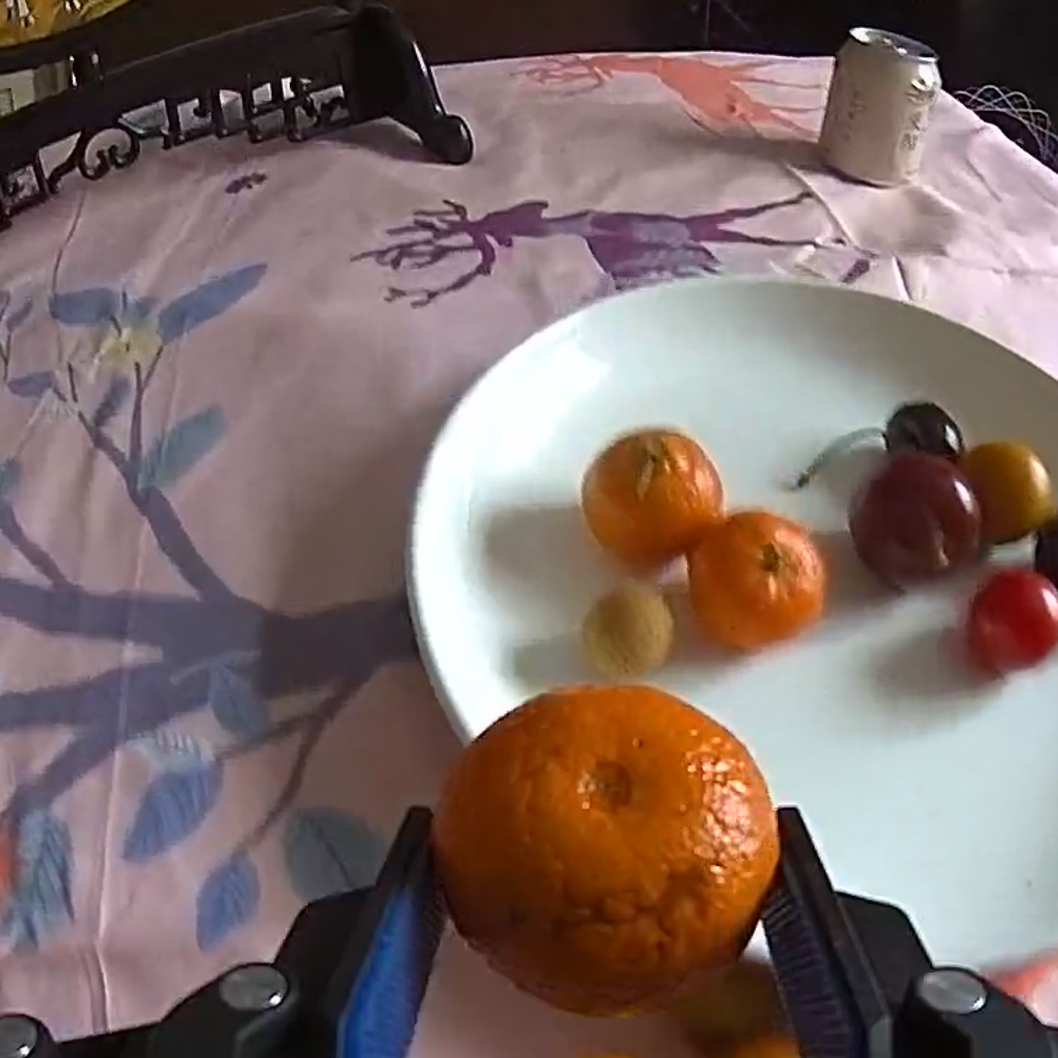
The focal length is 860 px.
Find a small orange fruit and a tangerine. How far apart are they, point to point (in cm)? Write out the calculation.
Small orange fruit: pixel (757, 568), depth ≈ 22.1 cm
Tangerine: pixel (602, 827), depth ≈ 9.6 cm
Gap across the image ≈ 5.4 cm
Depth gap = 22.1 − 9.6 = 12.5 cm
Distance = √(gap across the image² + depth gap²) = √(5.4² + 12.5²) = 13.6 cm
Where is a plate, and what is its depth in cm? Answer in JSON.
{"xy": [1022, 808], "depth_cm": 21.3}
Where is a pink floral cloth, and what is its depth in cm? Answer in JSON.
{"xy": [27, 694], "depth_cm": 22.4}
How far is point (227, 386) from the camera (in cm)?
30.4
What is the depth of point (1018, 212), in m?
0.441
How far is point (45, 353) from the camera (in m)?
0.323
